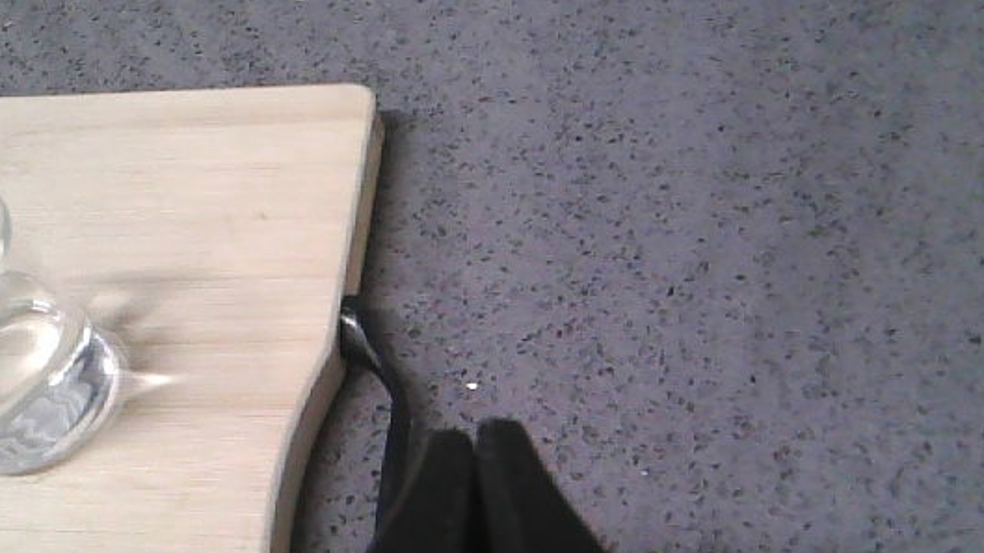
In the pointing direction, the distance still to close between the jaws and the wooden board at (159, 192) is 16.7 cm.
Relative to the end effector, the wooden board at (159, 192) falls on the left.
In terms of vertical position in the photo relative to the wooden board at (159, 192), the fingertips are further down.
